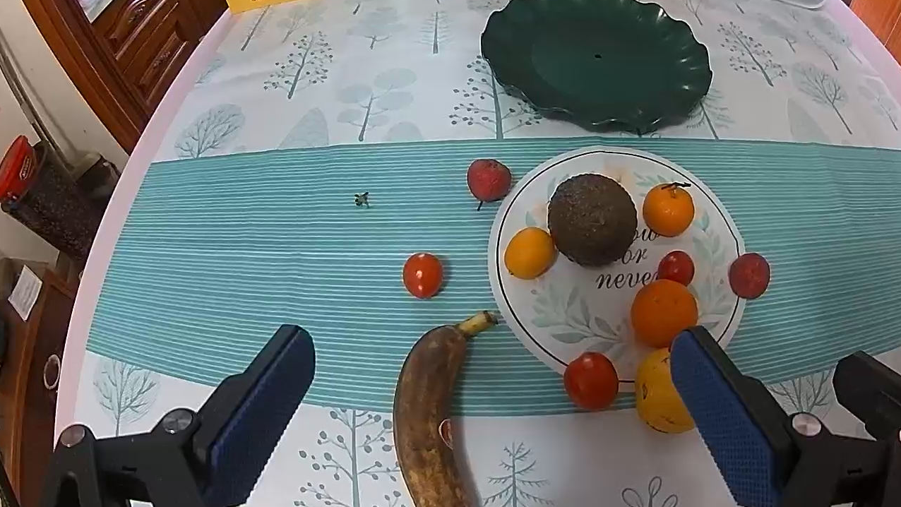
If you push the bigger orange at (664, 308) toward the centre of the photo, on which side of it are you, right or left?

Right

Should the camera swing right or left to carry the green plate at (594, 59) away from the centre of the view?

Left

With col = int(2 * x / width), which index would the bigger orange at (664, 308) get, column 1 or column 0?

Column 1

